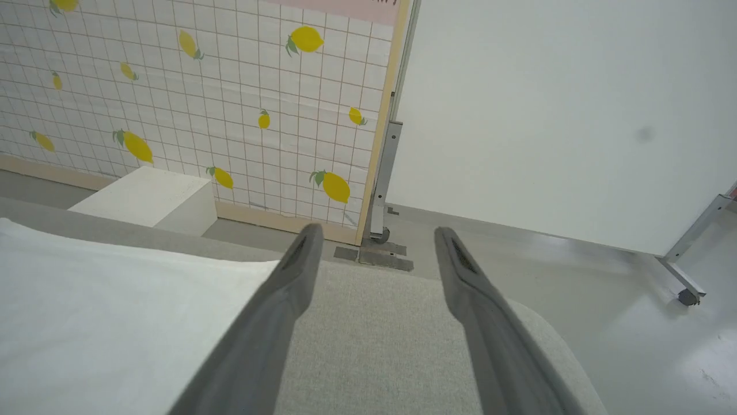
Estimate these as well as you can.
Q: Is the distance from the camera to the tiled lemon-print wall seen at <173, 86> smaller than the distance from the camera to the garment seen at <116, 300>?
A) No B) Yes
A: A
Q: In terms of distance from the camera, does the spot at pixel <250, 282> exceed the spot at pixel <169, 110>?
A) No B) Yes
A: A
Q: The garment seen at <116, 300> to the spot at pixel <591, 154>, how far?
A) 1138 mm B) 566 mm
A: A
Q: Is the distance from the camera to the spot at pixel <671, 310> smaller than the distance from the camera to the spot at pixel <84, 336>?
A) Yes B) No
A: B
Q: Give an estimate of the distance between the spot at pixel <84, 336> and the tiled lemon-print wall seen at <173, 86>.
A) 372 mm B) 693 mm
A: B
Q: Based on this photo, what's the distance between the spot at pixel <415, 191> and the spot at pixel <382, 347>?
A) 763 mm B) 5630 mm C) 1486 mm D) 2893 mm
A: A
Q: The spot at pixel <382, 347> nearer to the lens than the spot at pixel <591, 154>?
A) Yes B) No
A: A
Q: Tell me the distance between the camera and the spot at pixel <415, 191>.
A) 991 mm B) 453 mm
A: A
